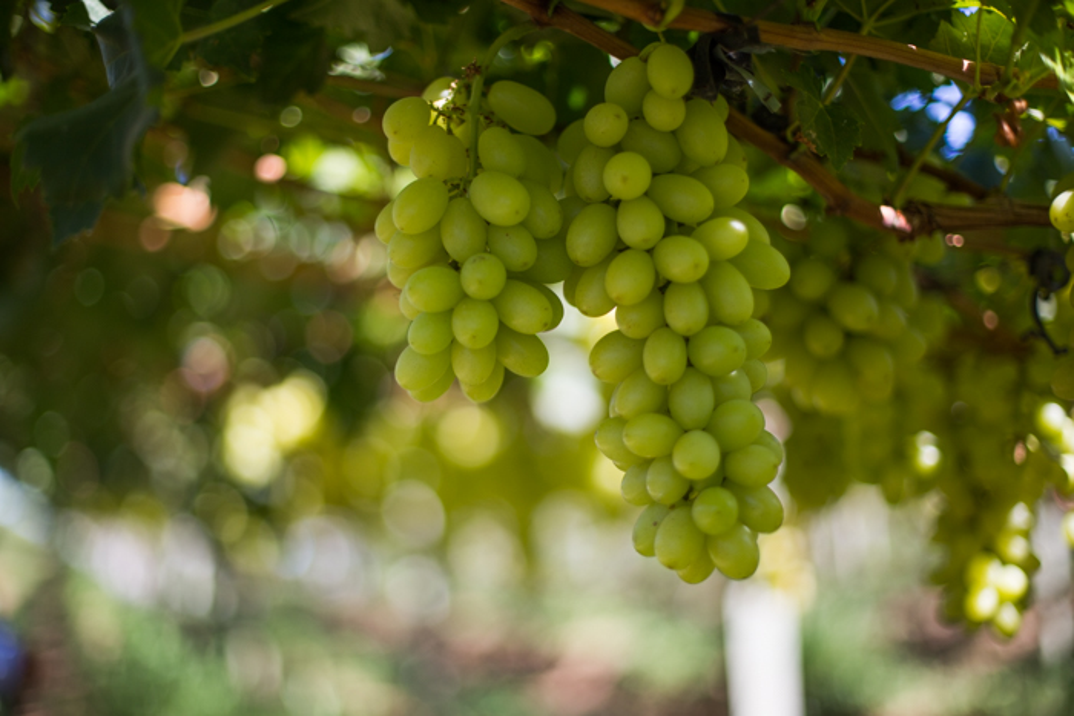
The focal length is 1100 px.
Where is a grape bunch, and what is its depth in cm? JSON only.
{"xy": [674, 315], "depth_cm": 42.1}
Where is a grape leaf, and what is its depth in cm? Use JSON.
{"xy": [89, 138], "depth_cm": 41.6}
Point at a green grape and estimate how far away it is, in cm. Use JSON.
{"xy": [701, 134], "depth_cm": 43.0}
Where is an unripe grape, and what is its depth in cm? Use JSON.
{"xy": [651, 434], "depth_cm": 41.3}
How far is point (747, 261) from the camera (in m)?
0.447
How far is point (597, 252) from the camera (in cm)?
42.5
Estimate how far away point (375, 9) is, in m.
0.549
